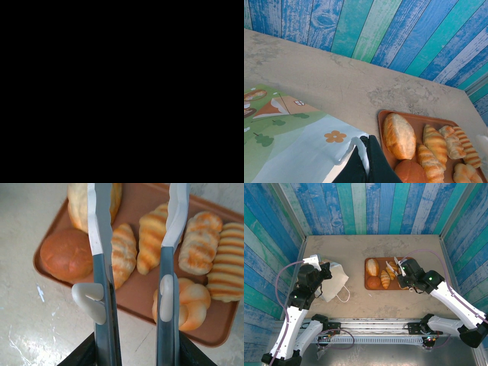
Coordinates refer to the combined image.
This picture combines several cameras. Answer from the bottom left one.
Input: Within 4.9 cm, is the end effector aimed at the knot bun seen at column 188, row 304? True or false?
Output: false
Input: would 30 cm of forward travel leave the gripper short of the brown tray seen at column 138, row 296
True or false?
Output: false
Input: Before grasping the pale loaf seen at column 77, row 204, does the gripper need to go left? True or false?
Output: true
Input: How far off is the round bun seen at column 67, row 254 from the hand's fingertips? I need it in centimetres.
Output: around 21.4 cm
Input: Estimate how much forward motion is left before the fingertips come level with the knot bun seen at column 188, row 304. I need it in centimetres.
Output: around 15.3 cm
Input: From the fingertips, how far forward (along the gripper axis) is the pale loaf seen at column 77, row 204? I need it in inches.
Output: around 9.3 in
